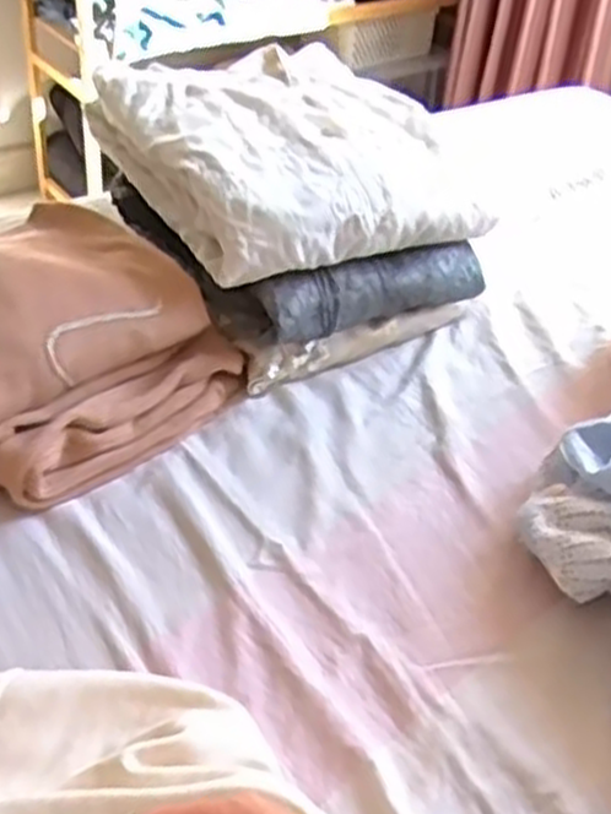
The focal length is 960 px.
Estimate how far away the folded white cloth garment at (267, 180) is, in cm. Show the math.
Edge pixels: (96, 76), (494, 223)
Real size: about 39.3 cm
Size in the image = sqrt((494 - 96)^2 + (223 - 76)^2) = 424 px
Distance = focal length * real size / size in the image = 960 * 39.3 / 424 = 89.0 cm
